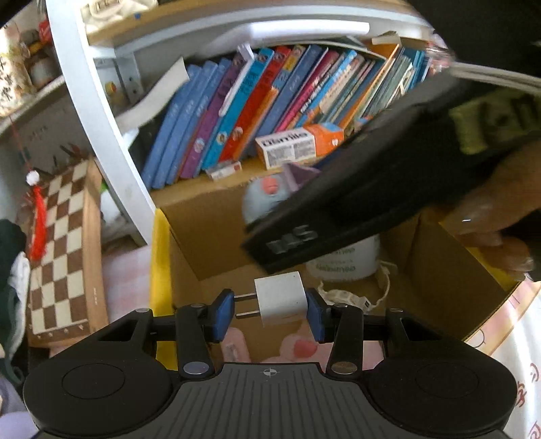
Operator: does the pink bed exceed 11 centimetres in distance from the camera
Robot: pink bed not visible
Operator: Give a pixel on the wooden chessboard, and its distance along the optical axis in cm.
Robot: (64, 243), 25.7 centimetres
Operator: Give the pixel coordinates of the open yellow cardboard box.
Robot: (159, 257)
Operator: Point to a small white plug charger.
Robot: (281, 297)
